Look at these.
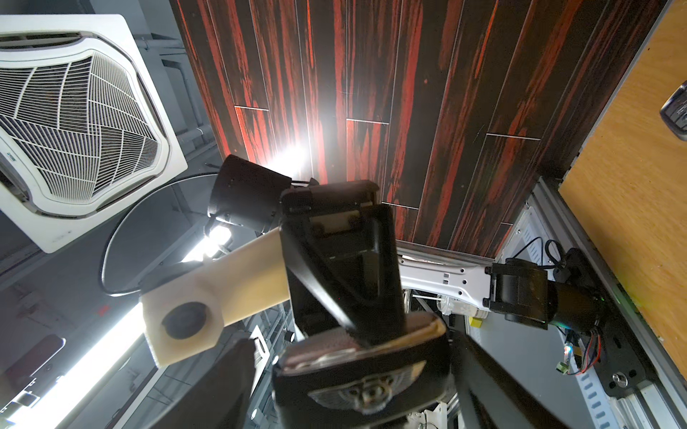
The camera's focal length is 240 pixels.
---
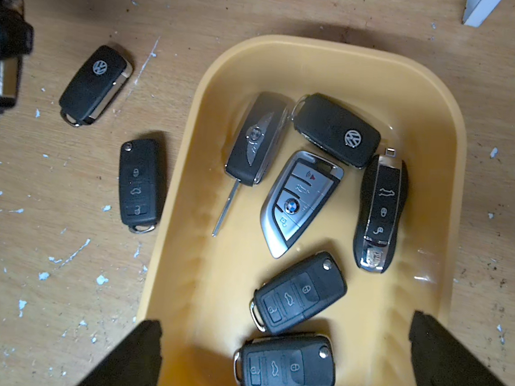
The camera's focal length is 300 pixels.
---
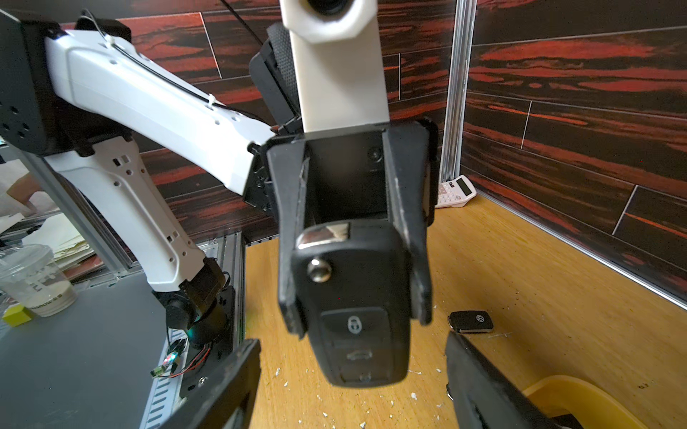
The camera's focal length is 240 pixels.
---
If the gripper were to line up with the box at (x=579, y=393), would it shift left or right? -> Right
